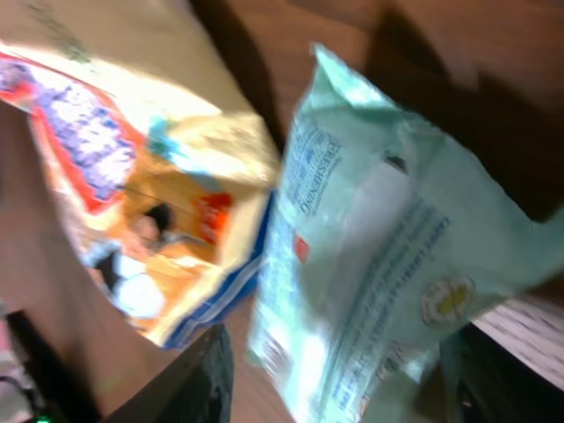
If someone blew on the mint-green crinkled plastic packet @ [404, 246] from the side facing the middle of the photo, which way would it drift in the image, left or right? right
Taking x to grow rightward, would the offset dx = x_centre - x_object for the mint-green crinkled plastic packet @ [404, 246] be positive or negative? negative
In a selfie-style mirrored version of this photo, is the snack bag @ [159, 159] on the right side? yes
